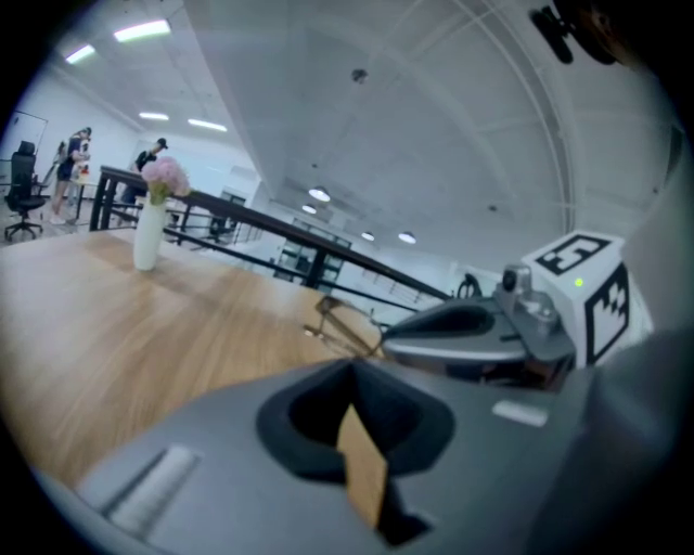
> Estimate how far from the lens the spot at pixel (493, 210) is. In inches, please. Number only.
121
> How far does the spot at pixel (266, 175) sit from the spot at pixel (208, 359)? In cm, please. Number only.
484
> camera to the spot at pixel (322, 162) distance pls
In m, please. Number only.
3.80
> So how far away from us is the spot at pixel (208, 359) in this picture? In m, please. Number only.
0.19
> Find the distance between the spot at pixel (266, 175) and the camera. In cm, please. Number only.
361
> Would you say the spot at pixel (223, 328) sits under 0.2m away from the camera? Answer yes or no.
no
